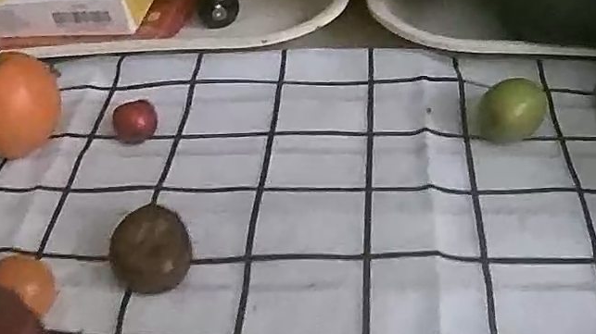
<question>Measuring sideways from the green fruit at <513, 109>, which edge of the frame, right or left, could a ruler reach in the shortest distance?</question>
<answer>right</answer>
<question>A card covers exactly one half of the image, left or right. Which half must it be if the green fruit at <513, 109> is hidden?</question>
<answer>right</answer>
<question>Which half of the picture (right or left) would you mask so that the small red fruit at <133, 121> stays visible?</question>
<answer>right</answer>
